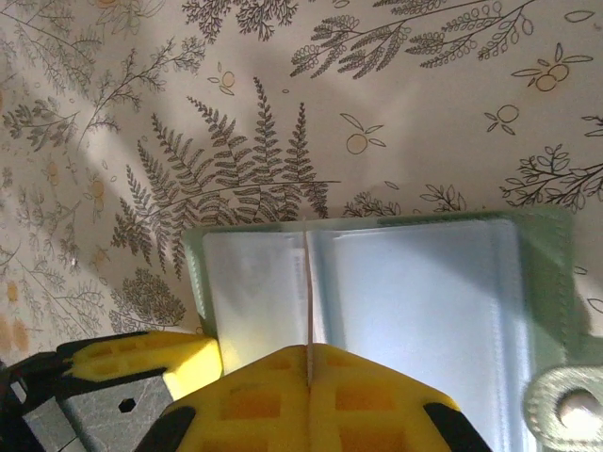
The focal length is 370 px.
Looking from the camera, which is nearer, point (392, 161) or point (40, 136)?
point (392, 161)

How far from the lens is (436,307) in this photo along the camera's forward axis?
12.3cm

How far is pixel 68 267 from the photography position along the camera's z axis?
0.872ft

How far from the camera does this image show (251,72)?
0.166m

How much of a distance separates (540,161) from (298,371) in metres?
0.097

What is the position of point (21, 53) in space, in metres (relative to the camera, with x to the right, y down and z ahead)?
(-0.211, -0.128, 0.271)

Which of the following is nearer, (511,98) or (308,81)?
(511,98)

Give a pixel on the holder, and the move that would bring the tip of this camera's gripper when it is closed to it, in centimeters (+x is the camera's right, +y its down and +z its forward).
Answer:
[545, 273], offset (7.2, -2.1, 1.8)

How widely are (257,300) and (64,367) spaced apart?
0.273 feet

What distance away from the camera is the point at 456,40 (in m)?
0.122

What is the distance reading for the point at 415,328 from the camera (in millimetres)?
127

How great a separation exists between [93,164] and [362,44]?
7.43 inches

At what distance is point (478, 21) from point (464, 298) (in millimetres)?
90

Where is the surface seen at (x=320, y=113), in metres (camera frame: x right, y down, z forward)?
(0.007, -0.046, 0.150)

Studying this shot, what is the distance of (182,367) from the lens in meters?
0.154

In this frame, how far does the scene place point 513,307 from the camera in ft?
0.377

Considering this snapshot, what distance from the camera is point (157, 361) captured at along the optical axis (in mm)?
158

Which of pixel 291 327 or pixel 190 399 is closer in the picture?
pixel 190 399
